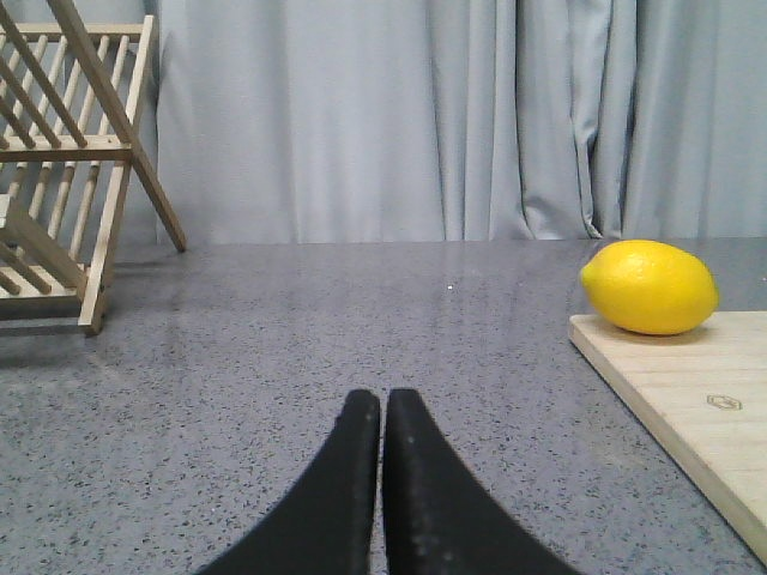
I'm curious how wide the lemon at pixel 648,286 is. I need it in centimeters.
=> 6.1 cm
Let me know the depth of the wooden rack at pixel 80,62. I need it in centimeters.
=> 45.8 cm
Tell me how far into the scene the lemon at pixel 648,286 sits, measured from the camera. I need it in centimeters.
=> 38.4 cm
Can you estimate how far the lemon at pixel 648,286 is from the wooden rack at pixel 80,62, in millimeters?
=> 444 mm
